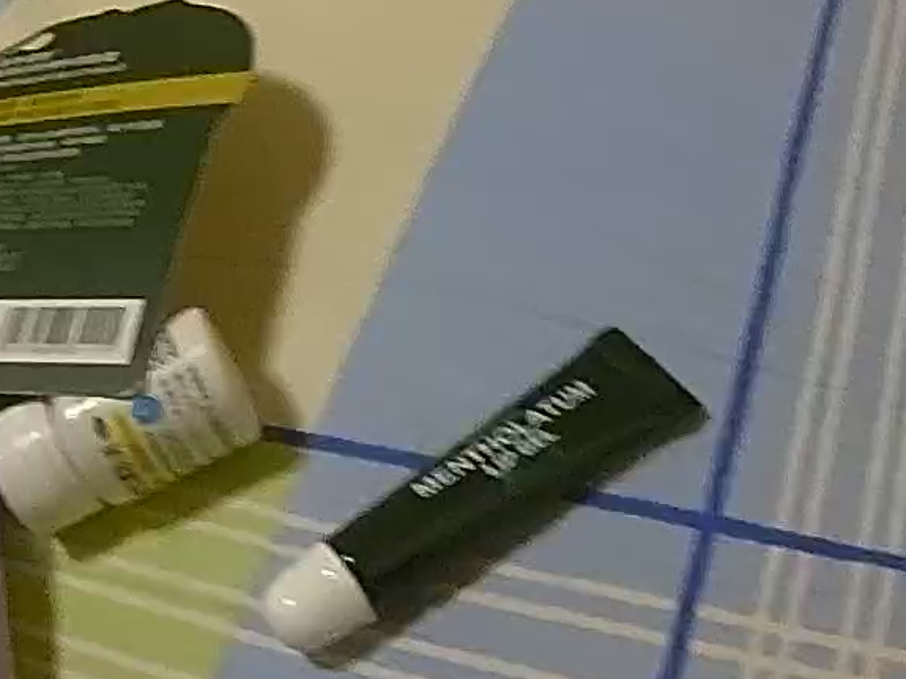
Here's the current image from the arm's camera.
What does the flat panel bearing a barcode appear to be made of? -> Thin printed cardboard
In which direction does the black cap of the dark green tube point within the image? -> The cap of the tube is white rather than black, and it points towards the lower left.
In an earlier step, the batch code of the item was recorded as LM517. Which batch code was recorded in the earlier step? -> Batch code LM517
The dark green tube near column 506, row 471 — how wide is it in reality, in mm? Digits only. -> 22
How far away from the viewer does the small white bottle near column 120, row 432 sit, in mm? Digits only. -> 214
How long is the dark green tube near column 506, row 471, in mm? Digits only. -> 87
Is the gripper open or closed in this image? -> This cannot be determined, as no gripper jaws are clearly visible.
